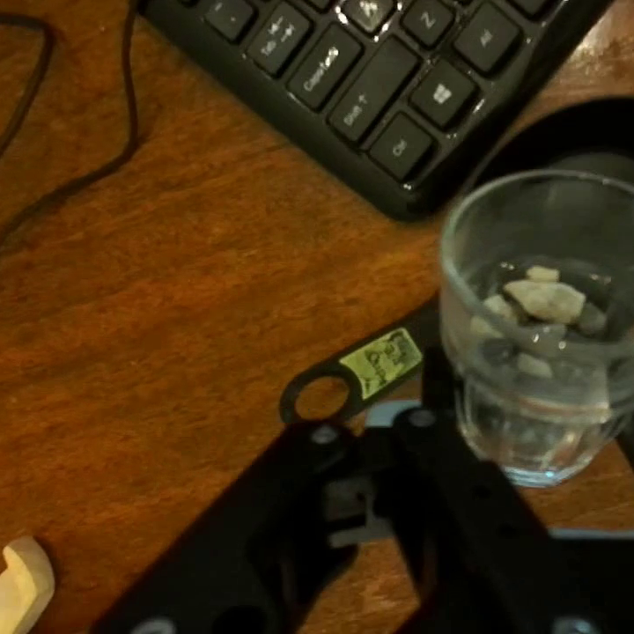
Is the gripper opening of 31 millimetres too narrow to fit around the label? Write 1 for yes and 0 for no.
0
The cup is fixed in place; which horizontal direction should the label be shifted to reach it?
right
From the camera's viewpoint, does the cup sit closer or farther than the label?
closer
